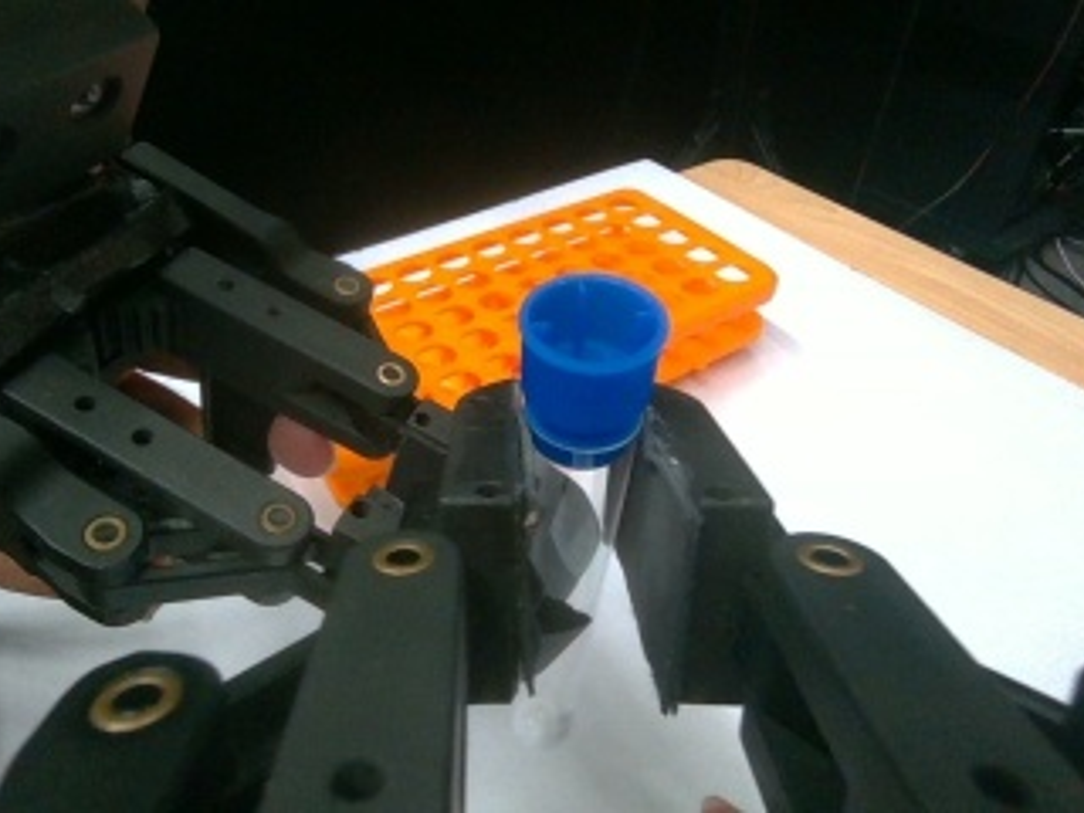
Q: What's the camera's distance to the blue cap? Write numbers in words.
A: seven centimetres
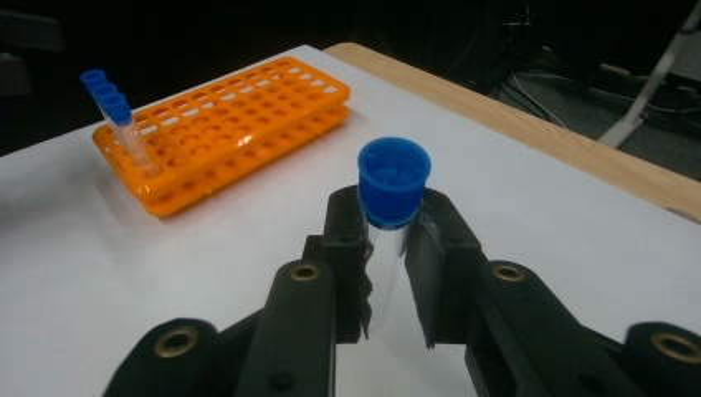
Q: What's the camera's distance to the blue cap? Write numbers in words.
A: eight centimetres
